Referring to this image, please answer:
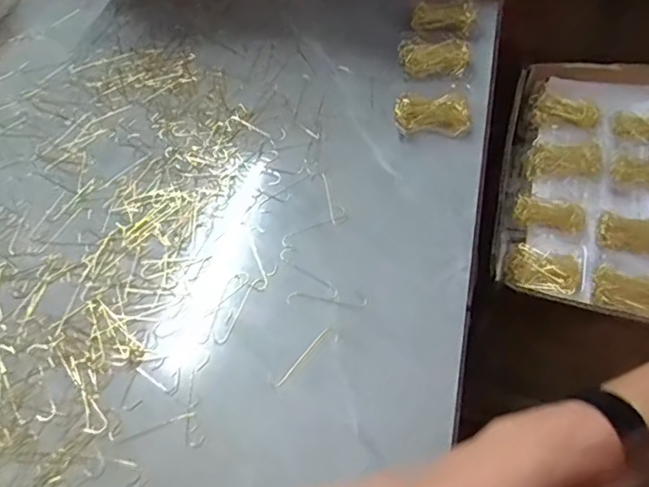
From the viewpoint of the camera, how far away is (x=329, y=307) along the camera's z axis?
1.433 feet

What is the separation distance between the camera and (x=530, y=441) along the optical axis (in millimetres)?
325

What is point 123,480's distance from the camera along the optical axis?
375 millimetres

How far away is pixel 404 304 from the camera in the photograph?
1.436 feet

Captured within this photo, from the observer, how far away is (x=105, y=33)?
0.675 m

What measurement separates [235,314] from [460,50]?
367 millimetres

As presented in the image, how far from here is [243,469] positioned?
372 millimetres

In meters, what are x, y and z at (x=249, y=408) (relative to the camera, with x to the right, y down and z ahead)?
(-0.053, 0.118, 0.392)

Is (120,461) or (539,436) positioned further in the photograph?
(120,461)

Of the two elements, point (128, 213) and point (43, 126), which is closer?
point (128, 213)

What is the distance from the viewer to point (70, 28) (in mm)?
686

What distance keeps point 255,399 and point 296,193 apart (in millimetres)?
196

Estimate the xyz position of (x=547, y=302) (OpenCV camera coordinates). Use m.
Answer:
(0.212, 0.056, 0.513)

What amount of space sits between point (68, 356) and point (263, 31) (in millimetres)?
428

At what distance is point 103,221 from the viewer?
1.653 feet

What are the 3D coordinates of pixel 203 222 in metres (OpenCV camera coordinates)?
(-0.109, -0.019, 0.495)

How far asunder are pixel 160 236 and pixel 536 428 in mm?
340

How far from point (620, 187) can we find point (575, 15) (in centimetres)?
29.1

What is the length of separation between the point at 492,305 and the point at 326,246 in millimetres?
204

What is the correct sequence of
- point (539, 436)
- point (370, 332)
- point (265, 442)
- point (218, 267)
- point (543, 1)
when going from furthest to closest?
point (543, 1) → point (218, 267) → point (370, 332) → point (265, 442) → point (539, 436)

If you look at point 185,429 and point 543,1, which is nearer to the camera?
point 185,429

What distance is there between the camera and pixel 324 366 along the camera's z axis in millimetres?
408

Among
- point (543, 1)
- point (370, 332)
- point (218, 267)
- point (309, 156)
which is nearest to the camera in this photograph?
point (370, 332)
